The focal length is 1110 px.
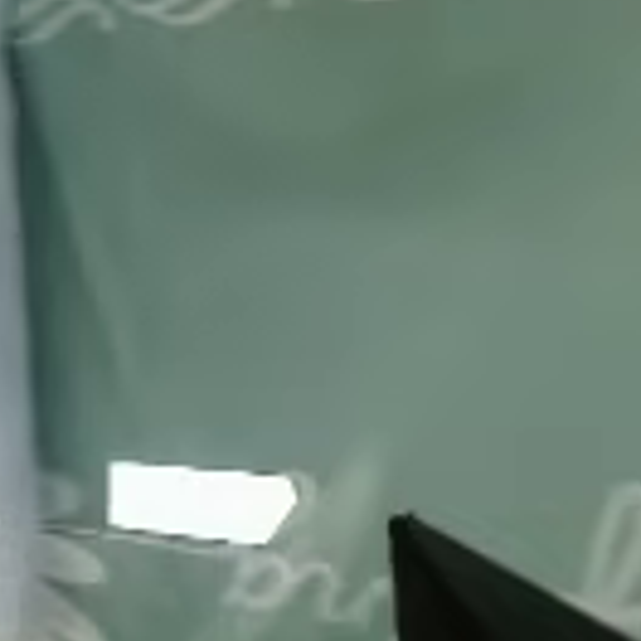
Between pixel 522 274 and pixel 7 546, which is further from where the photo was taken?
pixel 7 546

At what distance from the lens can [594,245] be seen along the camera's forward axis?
0.615 feet

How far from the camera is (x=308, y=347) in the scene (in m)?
0.217

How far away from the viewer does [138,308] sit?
23.0cm

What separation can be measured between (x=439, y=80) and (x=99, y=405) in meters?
0.108

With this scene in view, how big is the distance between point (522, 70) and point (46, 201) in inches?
3.96

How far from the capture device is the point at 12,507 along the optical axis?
0.862 feet

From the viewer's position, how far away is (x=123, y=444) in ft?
0.812

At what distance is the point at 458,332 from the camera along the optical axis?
0.203 meters

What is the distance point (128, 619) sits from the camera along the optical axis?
0.272m

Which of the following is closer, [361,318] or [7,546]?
[361,318]

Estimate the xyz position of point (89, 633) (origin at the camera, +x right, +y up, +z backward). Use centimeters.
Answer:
(-5.9, -8.1, -28.1)

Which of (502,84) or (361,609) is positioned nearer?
(502,84)

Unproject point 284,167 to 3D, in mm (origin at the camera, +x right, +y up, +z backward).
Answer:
(-7, 28, -203)

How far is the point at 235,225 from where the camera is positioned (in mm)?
212

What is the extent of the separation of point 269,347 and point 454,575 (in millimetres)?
68

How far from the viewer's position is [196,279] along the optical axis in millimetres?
221

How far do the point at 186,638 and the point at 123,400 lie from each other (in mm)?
65

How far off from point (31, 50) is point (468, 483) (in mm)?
118

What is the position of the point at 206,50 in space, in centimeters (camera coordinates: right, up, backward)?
(-2.0, 4.8, -19.9)

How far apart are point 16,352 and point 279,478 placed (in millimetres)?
66
